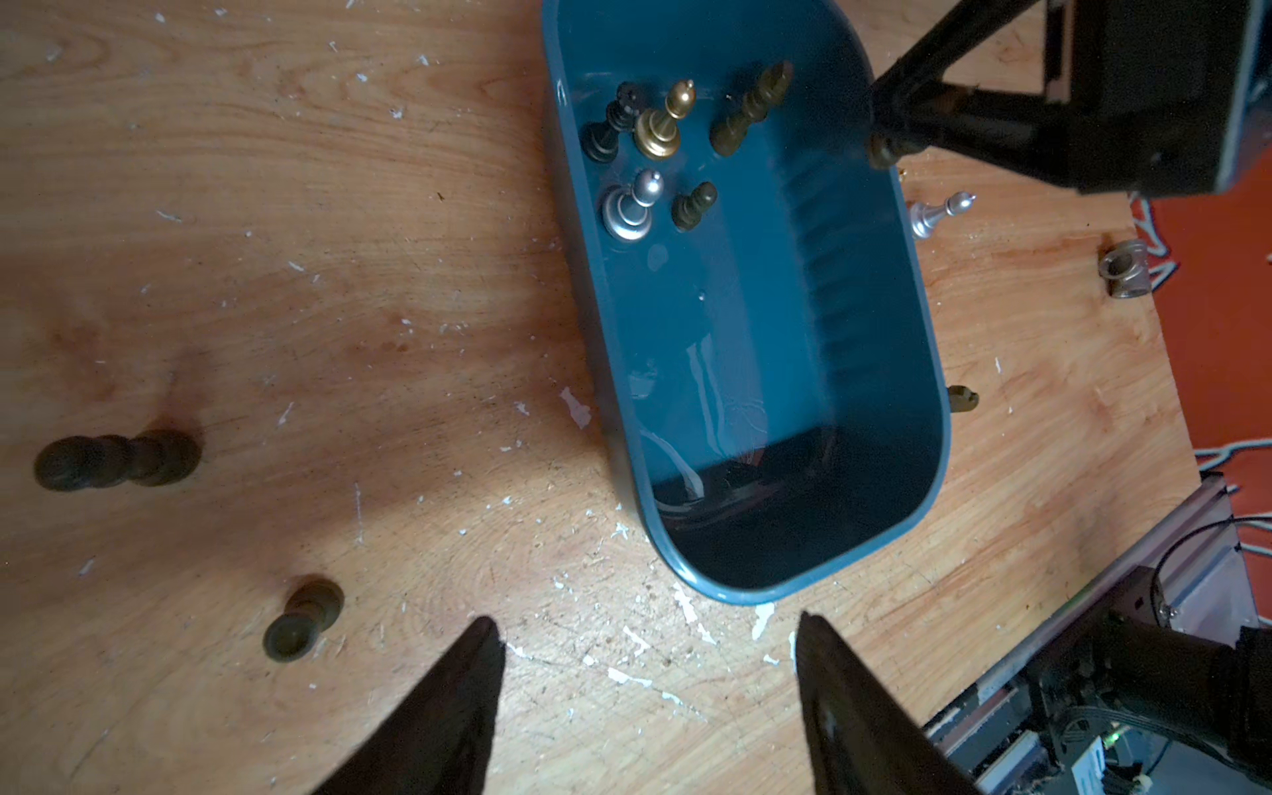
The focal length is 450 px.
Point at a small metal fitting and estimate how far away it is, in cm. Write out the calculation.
Position in the image: (1123, 268)
Opposite edges: (1120, 242), (1128, 298)
Size in the image = sqrt((1128 - 1120)^2 + (298 - 242)^2) = 57 px
True size: about 5.1 cm
Depth = focal length * true size / size in the image = 450 * 5.1 / 57 = 40.3 cm
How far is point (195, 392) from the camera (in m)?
0.156
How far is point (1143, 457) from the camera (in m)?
0.424
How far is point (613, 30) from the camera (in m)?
0.203
